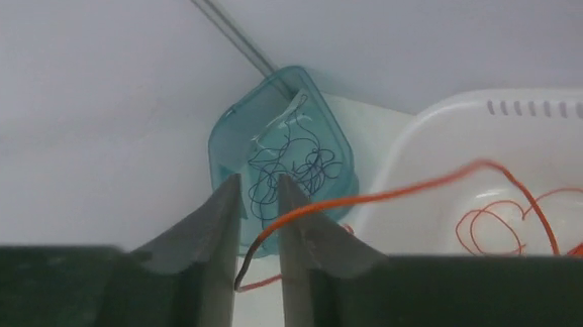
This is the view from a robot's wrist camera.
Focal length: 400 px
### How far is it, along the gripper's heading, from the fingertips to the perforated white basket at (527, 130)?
173 mm

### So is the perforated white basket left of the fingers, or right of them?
right

